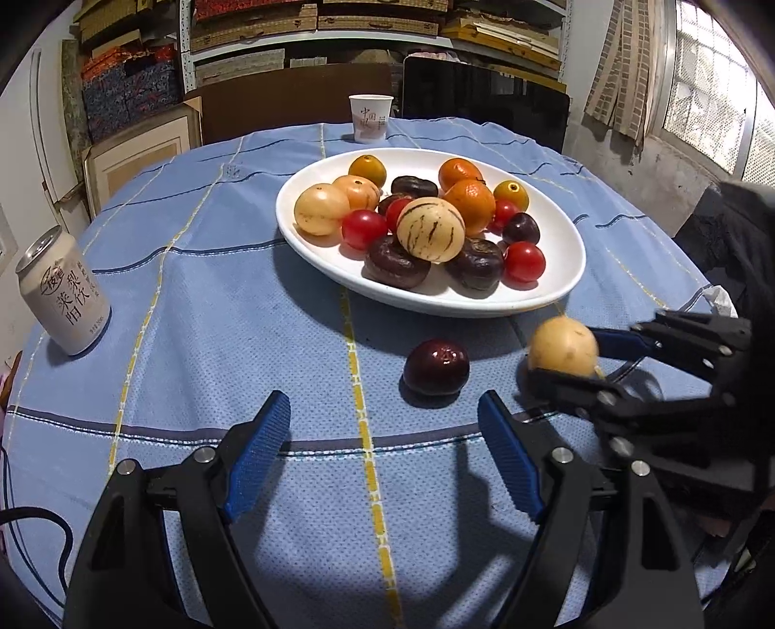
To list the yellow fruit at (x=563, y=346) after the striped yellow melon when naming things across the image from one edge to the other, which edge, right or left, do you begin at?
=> left
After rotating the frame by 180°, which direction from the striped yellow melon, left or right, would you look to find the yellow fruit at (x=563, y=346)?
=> left
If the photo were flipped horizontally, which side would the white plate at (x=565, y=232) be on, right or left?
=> left
